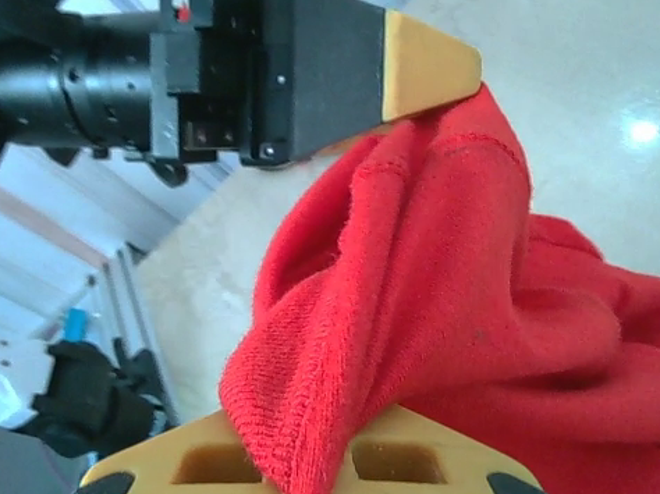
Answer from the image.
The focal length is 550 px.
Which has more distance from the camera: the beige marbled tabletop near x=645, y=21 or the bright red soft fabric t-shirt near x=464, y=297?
the beige marbled tabletop

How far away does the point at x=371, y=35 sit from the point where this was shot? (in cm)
17.3 centimeters

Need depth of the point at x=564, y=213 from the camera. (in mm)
456 millimeters

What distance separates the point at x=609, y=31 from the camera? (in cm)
52.4 centimeters

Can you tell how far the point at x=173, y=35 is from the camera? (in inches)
6.5 inches

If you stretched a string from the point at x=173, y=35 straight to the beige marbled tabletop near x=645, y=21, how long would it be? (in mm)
505 millimeters

